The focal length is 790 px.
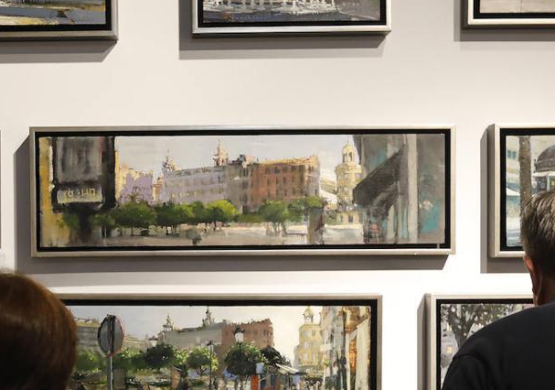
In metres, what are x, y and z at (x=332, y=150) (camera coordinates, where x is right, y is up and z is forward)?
(0.12, 0.10, 1.80)

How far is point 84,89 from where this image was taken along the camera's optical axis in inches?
69.0

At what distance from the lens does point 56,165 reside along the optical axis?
1701mm

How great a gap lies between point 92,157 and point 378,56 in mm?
672

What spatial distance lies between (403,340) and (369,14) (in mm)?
720

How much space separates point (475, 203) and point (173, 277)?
70cm

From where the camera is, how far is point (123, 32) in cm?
178

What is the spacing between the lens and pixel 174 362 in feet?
5.62

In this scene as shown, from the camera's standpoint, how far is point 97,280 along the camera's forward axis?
172cm

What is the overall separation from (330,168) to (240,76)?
11.2 inches

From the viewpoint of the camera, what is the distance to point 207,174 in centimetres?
176

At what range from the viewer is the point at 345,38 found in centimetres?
184

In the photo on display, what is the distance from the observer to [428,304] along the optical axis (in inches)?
70.5

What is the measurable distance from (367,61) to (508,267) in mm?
557

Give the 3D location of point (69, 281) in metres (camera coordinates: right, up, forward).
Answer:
(-0.46, -0.19, 1.71)

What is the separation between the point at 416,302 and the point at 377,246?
0.51ft

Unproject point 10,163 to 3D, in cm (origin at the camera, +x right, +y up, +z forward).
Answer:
(-59, 7, 172)

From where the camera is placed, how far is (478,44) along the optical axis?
189 centimetres
